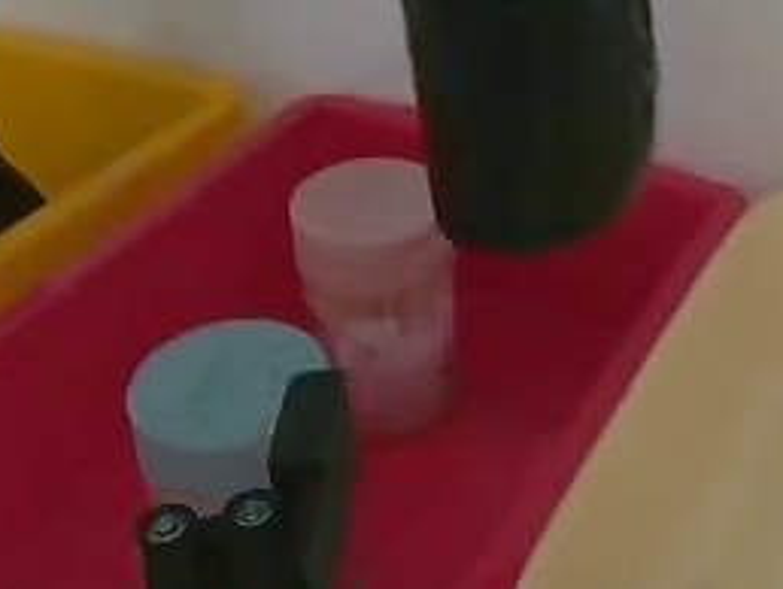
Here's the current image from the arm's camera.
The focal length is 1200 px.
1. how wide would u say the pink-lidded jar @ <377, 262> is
43 mm
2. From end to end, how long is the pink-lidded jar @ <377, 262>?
88 mm
